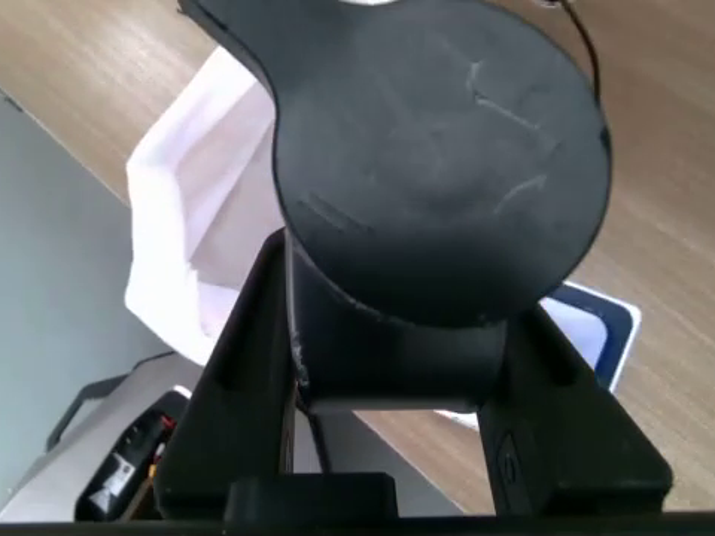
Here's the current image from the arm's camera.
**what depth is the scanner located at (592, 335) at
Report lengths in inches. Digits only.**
13.5

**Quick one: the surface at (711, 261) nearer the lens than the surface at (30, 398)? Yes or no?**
Yes

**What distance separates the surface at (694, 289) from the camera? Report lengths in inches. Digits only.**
14.1

